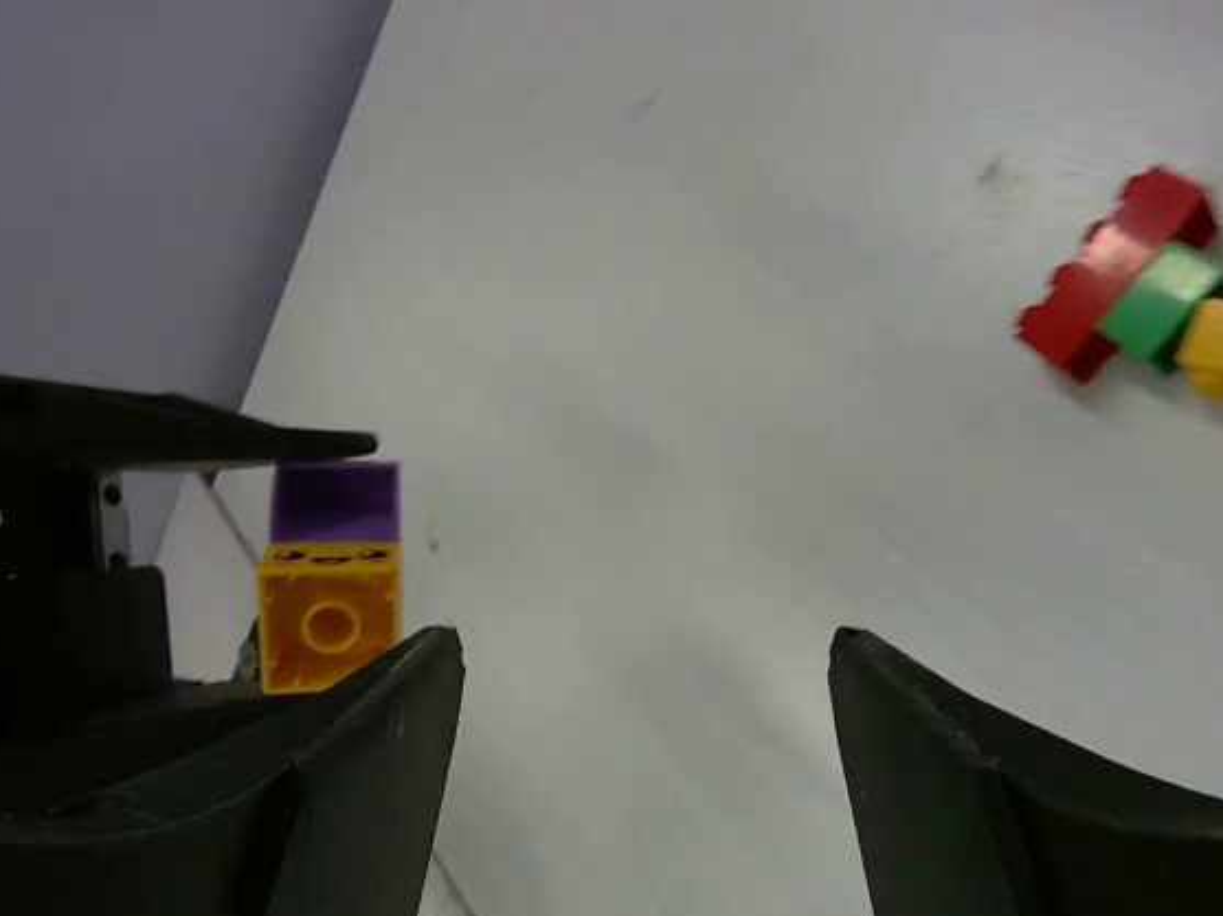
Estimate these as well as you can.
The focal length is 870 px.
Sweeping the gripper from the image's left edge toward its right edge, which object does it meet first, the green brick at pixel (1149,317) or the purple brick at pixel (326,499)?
the purple brick
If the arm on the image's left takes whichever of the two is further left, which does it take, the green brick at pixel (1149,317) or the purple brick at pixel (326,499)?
the purple brick
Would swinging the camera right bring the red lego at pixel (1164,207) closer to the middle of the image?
yes
